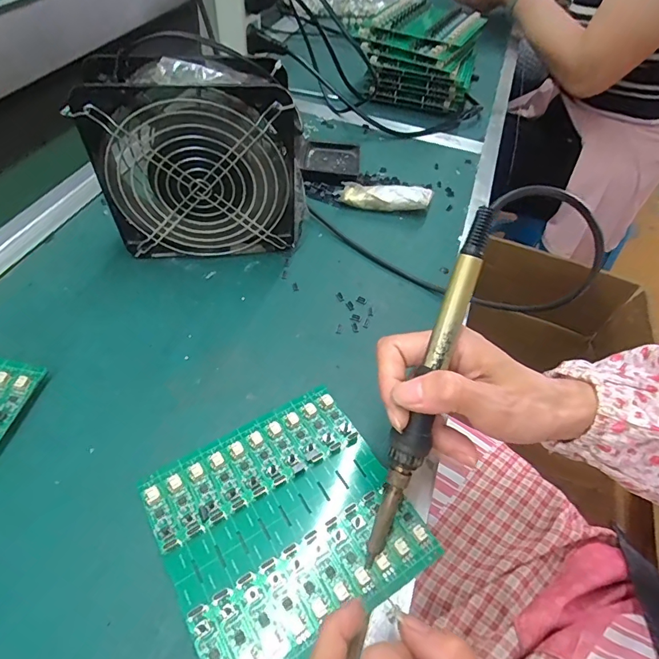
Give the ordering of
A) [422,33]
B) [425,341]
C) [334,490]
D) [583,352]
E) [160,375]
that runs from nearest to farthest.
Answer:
[425,341], [334,490], [160,375], [422,33], [583,352]

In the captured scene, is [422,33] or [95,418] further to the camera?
[422,33]

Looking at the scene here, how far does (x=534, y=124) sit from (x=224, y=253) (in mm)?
734

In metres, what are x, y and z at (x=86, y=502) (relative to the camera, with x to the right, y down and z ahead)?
(-0.151, 0.108, 0.270)

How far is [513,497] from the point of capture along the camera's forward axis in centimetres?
45.5

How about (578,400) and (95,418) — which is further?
(95,418)

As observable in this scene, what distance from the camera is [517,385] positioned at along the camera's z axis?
0.23 m

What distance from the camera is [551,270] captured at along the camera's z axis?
916 mm

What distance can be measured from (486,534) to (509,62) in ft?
2.41

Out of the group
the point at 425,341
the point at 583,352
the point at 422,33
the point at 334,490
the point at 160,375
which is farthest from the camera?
the point at 583,352

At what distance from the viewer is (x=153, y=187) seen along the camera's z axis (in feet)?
1.13

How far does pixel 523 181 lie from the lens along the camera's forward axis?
0.90 m

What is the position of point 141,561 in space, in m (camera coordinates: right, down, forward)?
(-0.108, 0.133, 0.248)

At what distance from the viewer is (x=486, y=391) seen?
22.0 centimetres

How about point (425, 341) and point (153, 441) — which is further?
point (153, 441)

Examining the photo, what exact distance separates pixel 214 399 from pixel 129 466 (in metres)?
0.07

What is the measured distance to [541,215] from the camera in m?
0.99

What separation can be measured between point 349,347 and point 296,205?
0.14 metres

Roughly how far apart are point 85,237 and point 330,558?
354 mm

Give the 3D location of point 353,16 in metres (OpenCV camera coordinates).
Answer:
(0.044, -0.588, 0.813)

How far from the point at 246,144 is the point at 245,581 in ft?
0.96

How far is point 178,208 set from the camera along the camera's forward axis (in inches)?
14.17

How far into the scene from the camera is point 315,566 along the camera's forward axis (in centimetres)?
24.8
